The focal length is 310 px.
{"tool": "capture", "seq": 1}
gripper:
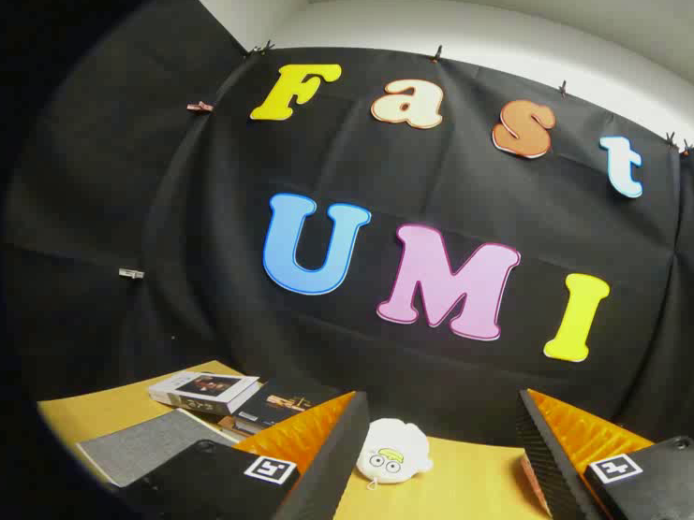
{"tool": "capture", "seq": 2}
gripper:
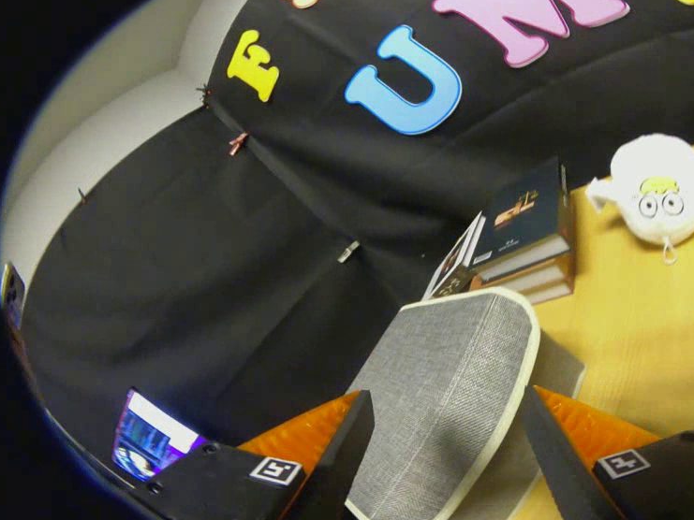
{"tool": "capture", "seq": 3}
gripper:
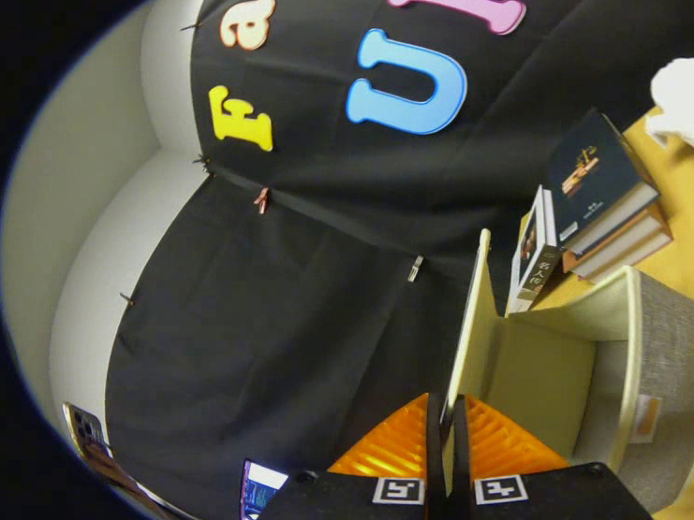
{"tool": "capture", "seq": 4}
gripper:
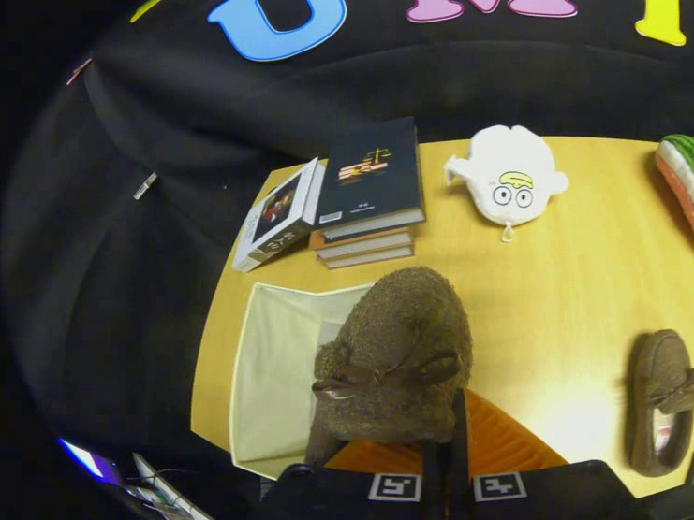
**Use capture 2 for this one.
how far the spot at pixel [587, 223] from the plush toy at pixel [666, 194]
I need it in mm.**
238 mm.

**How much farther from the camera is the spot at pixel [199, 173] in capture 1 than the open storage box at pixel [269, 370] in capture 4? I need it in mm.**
729 mm.

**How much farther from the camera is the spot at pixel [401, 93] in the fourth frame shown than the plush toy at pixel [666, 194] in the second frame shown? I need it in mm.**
394 mm.

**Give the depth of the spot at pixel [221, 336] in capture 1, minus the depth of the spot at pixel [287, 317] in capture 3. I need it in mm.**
-153 mm.

